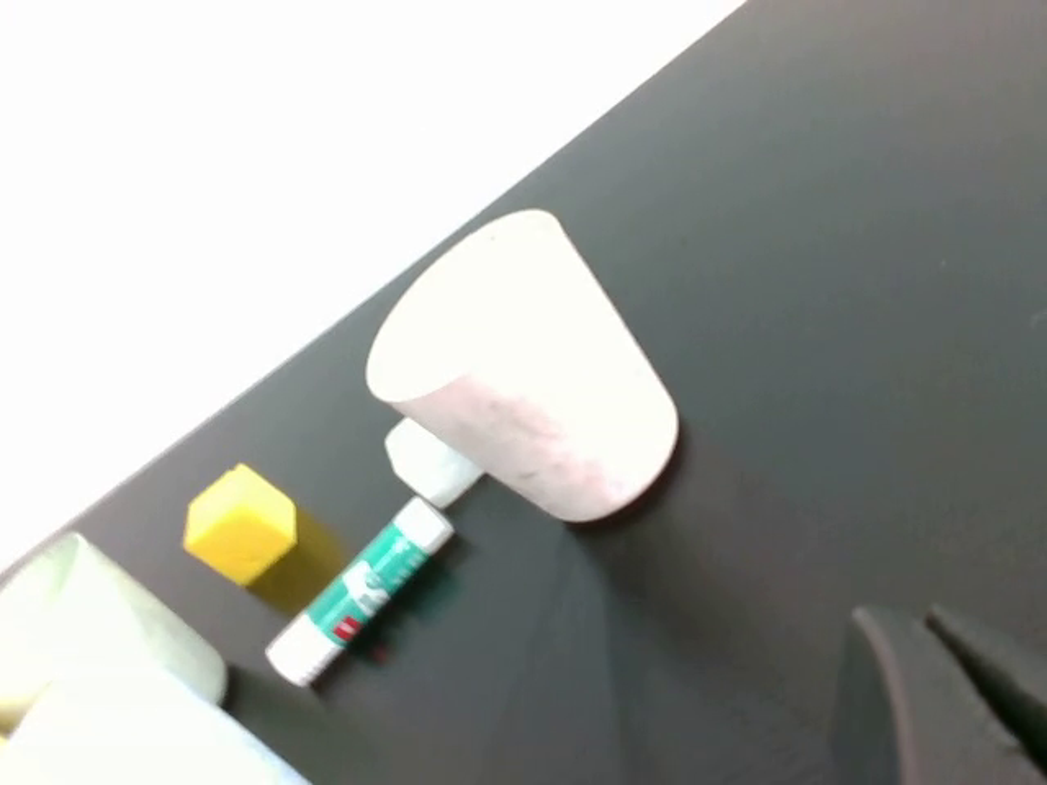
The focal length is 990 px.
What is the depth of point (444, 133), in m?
0.563
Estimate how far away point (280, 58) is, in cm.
53.8
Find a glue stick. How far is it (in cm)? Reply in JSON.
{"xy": [362, 594], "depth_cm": 34.2}
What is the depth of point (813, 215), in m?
0.313
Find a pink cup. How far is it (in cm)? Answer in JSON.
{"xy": [524, 394], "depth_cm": 25.4}
